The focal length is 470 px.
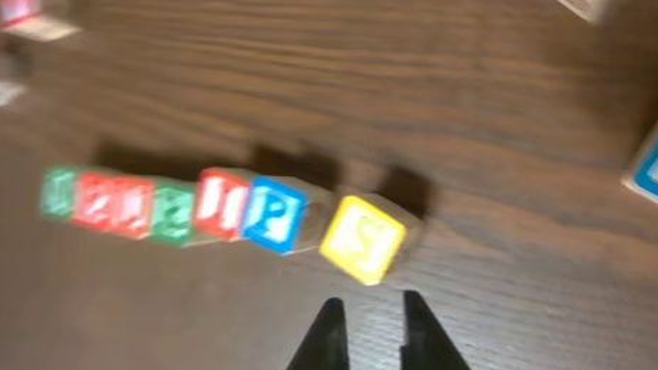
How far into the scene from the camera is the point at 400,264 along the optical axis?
0.226 m

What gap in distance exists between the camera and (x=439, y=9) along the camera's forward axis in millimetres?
218

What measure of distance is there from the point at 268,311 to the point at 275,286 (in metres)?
0.015

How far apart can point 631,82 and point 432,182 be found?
9.4 cm

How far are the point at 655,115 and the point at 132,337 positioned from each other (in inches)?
12.26

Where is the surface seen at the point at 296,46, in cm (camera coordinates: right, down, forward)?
(-1.8, -7.6, 25.5)

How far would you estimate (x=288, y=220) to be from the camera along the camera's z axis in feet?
0.718

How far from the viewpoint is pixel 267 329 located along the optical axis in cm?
26.0

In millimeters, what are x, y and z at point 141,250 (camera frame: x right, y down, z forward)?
(-118, 41, 303)

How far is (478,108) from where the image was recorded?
210 millimetres

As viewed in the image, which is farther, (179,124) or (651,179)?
(179,124)

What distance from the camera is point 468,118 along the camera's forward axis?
212 mm

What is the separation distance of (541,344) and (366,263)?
8.3cm

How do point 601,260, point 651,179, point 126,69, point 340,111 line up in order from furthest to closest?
point 126,69 > point 340,111 > point 601,260 > point 651,179

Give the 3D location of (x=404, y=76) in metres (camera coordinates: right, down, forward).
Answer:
(0.038, -0.054, 0.226)

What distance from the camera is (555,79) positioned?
0.639ft

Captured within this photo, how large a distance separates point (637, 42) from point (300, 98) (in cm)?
16.0

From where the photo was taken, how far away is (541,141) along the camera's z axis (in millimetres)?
197

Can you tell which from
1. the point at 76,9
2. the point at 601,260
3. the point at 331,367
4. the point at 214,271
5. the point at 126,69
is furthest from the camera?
the point at 76,9

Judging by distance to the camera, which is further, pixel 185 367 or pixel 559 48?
pixel 185 367

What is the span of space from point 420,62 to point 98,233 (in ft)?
0.788

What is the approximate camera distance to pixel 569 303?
0.629 feet
